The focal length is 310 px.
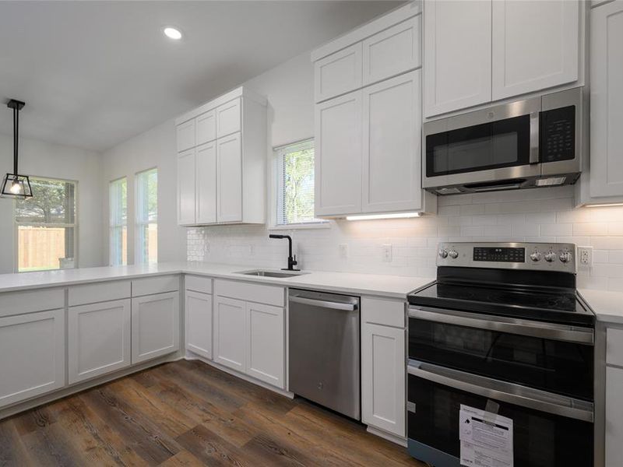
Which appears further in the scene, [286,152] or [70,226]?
[70,226]

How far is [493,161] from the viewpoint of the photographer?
159 cm

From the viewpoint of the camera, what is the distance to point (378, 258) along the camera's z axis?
2399 millimetres

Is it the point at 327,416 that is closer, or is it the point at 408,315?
the point at 408,315

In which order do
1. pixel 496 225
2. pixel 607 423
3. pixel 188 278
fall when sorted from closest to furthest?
pixel 607 423
pixel 496 225
pixel 188 278

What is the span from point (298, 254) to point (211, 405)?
1388 mm

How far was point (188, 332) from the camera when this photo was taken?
3.07 metres

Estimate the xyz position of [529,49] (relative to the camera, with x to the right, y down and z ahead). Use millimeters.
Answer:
(1112, -935, 1505)

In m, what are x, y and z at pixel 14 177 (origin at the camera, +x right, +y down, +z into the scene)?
(-3.84, -0.72, 4.16)

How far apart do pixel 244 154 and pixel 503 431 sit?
2.81 meters

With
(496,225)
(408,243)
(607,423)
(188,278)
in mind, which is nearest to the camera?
(607,423)

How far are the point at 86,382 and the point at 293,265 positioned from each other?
6.19 ft

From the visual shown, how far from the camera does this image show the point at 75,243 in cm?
598

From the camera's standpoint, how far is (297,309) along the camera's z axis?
2.16m

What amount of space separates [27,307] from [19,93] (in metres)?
3.04

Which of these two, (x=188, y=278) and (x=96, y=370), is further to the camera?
(x=188, y=278)

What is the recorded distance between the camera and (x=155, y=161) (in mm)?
4859

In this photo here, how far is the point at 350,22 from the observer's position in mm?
2479

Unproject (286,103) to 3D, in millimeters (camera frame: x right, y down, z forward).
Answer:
(-243, -1288, 3058)

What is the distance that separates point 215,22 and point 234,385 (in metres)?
2.93

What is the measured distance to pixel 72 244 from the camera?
5.98m

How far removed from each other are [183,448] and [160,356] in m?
1.34

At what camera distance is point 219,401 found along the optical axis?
229cm
